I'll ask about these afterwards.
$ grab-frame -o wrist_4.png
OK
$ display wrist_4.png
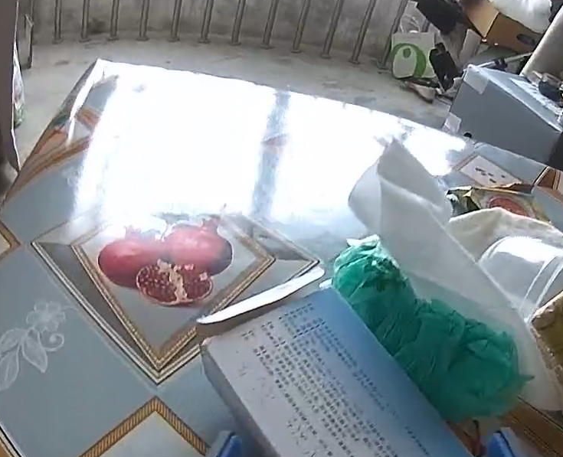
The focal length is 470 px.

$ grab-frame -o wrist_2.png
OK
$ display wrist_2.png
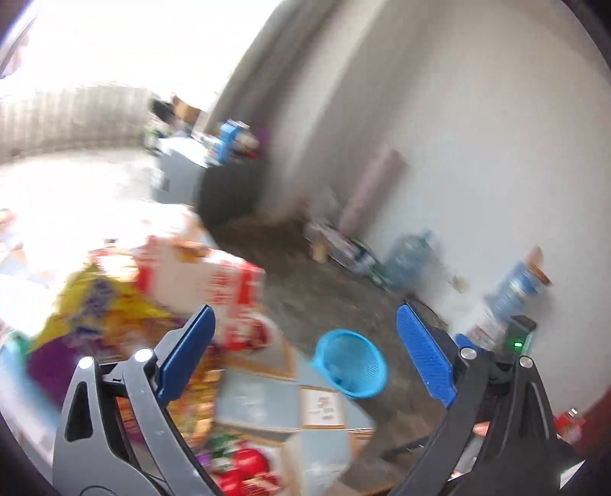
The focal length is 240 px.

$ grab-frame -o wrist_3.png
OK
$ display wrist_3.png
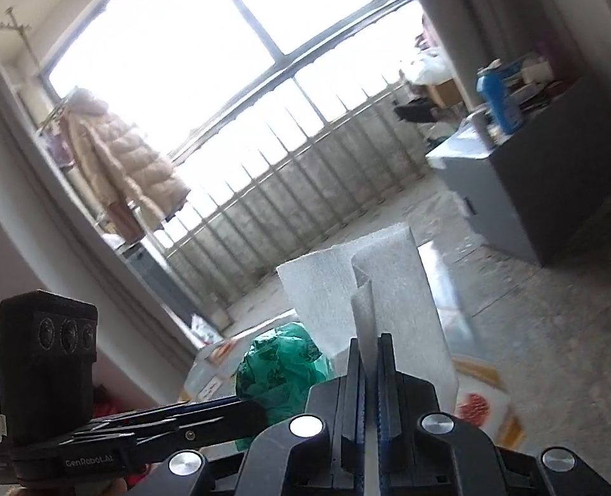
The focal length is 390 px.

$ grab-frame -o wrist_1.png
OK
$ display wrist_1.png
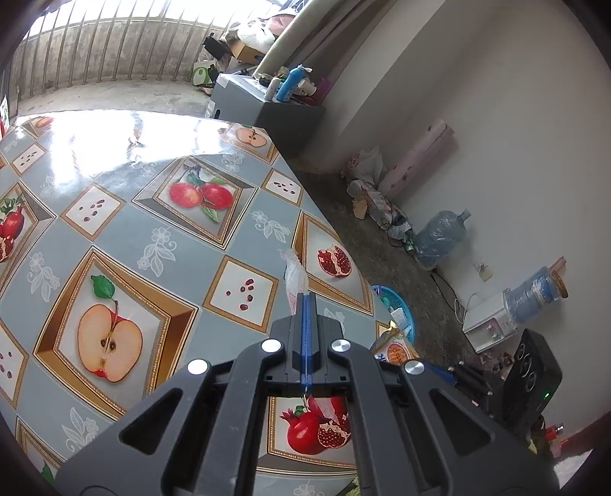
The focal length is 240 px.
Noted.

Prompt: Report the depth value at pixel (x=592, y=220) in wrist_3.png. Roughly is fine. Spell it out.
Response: One hundred three centimetres

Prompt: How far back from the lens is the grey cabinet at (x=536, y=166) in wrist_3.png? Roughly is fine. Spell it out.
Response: Ninety-seven centimetres

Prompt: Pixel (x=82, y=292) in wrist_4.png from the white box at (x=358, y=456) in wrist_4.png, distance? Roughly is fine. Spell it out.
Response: Eighteen centimetres

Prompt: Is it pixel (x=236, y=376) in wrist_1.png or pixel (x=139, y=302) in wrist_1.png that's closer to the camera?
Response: Pixel (x=236, y=376) in wrist_1.png

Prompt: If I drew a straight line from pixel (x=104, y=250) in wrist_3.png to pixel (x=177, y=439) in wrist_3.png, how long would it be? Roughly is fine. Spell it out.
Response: One hundred sixty-two centimetres

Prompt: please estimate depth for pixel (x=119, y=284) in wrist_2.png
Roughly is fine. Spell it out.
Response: Nineteen centimetres

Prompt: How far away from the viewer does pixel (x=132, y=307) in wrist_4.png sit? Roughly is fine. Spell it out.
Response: Twenty-five centimetres

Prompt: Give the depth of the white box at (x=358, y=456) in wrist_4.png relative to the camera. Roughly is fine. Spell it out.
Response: Seventeen centimetres

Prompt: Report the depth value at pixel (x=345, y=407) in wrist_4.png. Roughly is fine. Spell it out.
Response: Eighteen centimetres

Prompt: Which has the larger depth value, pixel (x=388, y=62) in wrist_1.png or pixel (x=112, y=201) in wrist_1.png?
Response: Pixel (x=388, y=62) in wrist_1.png

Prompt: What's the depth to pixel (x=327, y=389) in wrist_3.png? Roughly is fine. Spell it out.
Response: Ten centimetres

